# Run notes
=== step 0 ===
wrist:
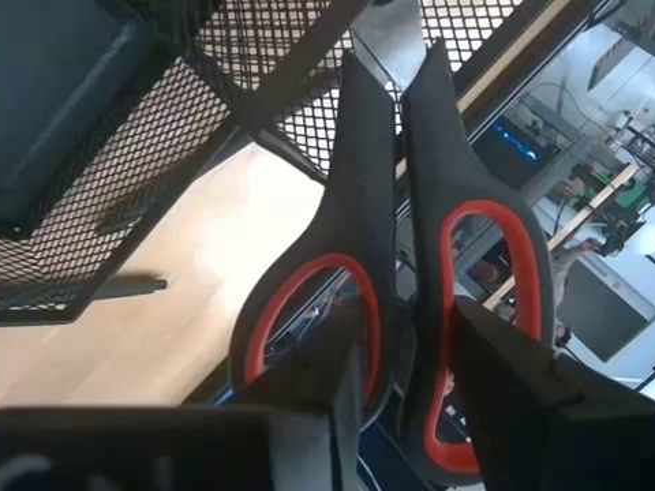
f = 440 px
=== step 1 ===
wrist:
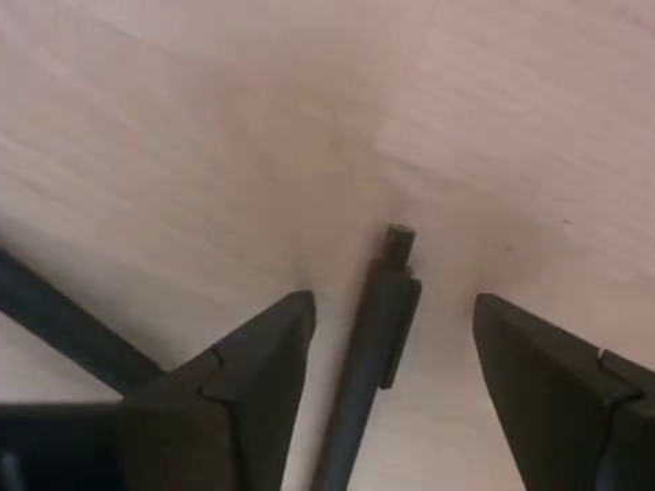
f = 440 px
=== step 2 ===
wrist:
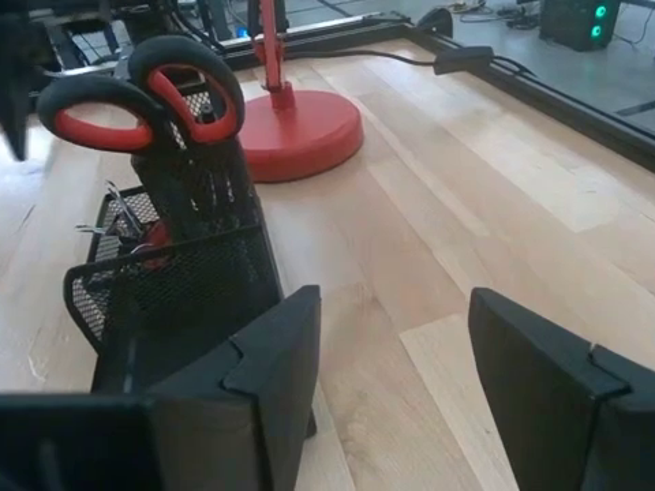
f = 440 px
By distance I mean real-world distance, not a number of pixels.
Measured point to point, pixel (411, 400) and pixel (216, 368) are 0.16 m apart.
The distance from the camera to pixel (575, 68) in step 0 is 2.82 m.
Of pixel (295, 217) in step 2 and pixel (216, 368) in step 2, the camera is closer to pixel (216, 368) in step 2.
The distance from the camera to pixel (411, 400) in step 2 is 0.21 m.
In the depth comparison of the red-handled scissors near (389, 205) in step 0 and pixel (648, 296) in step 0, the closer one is the red-handled scissors near (389, 205) in step 0.
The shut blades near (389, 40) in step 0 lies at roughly 0.11 m from the camera.
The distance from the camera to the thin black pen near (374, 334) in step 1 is 0.10 m.
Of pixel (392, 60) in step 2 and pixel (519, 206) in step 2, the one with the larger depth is pixel (392, 60) in step 2.
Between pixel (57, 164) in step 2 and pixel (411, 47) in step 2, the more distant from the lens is pixel (411, 47) in step 2.
